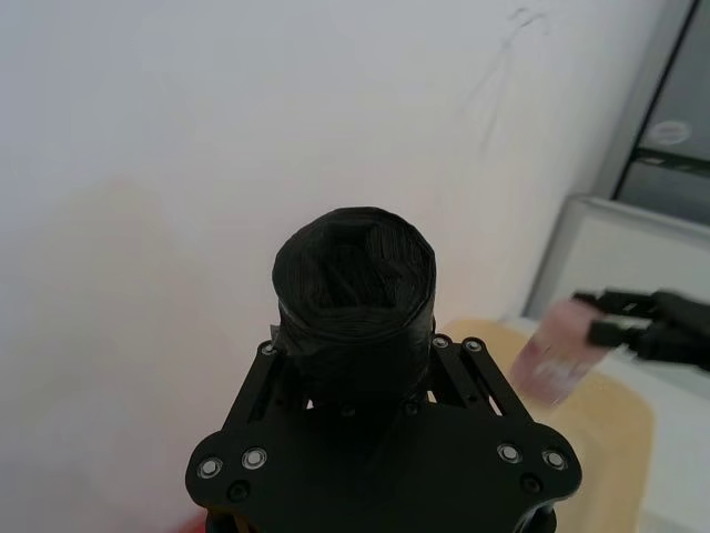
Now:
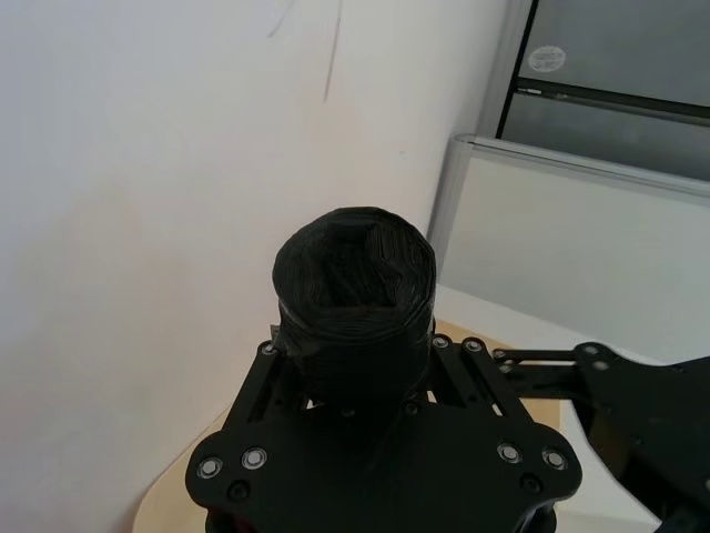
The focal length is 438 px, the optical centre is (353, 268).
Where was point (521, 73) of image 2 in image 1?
[643, 144]
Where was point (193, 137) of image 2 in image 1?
[405, 182]
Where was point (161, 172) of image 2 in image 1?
[385, 202]
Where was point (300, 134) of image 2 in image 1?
[459, 185]
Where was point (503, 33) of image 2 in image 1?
[626, 108]
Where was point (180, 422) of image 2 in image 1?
hidden
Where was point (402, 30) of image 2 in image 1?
[539, 111]
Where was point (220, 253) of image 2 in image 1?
hidden
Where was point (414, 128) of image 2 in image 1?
[537, 186]
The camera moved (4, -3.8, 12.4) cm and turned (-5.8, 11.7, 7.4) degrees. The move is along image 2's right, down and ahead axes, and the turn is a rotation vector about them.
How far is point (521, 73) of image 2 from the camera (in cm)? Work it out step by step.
Match in image 1: (643, 144)
Lens distortion: small
Without the rotation = (643, 144) rotated by (5.8, -11.7, -7.4) degrees = (517, 81)
Shift in y = 81 - 73 = 8 px, too small to triangulate
Depth by eye ≈ 84.4 cm
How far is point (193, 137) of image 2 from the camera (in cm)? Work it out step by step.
Match in image 1: (405, 182)
Lens distortion: small
Without the rotation = (405, 182) rotated by (5.8, -11.7, -7.4) degrees = (301, 135)
Shift in x = 301 - 193 = 108 px
Pixels from centre = 301 - 353 = -52 px
Depth = (focal length · move right - pixels from centre · move ahead) / shift = (438 · 4 - (-52) · 12.4) / 108 = (1752 - (-644.8)) / 108 = 2396.8 / 108 = 22.2 cm
